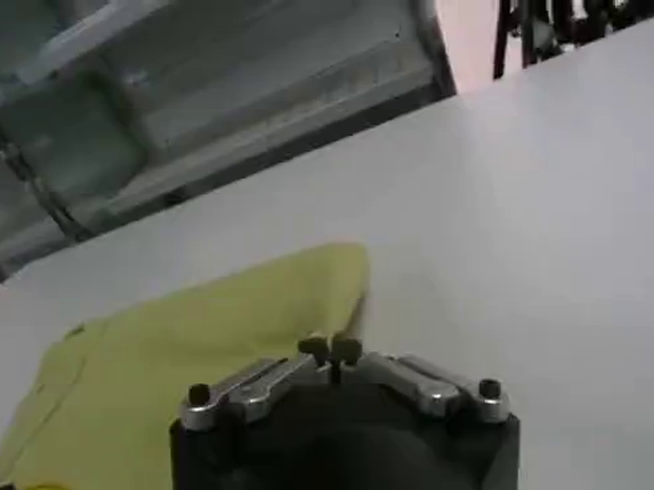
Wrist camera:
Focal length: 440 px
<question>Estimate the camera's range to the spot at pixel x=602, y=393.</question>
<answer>About 17.8cm.</answer>
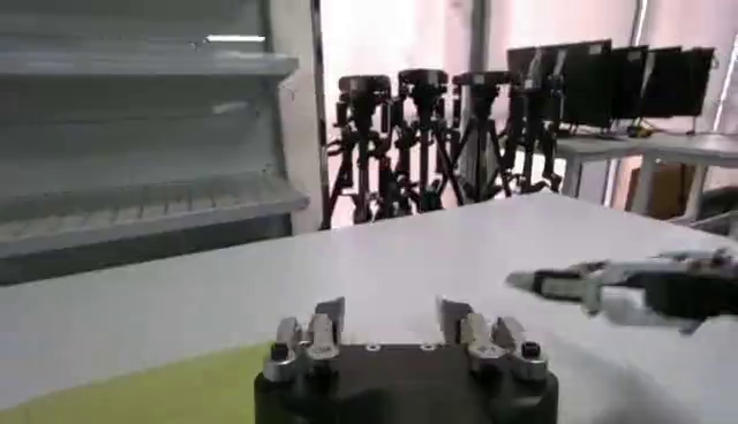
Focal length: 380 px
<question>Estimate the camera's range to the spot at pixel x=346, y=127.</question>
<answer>About 132.8cm.</answer>
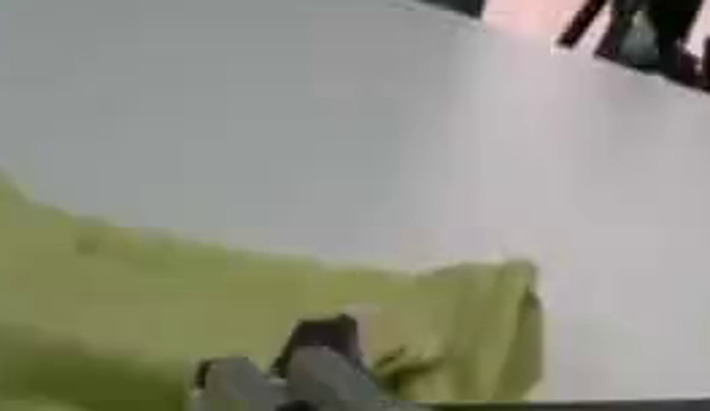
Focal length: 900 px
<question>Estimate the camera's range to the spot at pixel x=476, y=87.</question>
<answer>About 49.4cm.</answer>
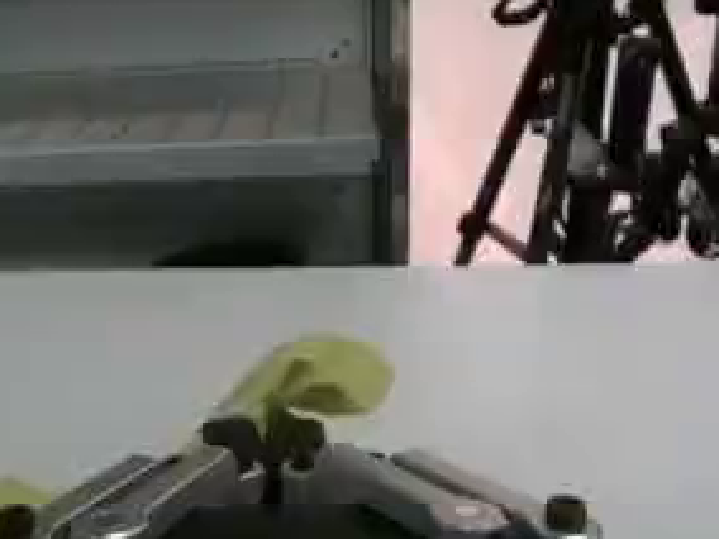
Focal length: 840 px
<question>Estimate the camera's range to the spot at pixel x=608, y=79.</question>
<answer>About 99.4cm.</answer>
